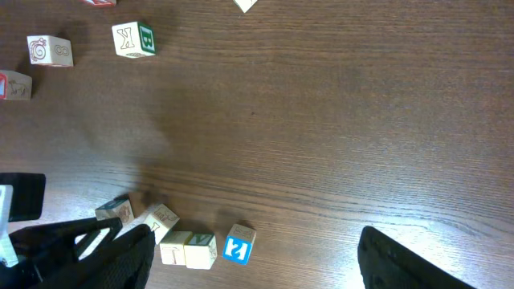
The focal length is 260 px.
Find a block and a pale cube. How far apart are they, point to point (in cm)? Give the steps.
Block: pixel (132, 34), depth: about 27.4 cm
Pale cube: pixel (49, 47), depth: about 29.4 cm
Offset across the image: about 10.5 cm
Depth offset = 29.4 - 27.4 = 2.0 cm
Straight-line distance = sqrt(offset across the image^2 + depth offset^2) = sqrt(10.5^2 + 2.0^2) = 10.7 cm
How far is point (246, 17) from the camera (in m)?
0.283
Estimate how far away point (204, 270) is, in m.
0.343
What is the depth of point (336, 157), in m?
0.290
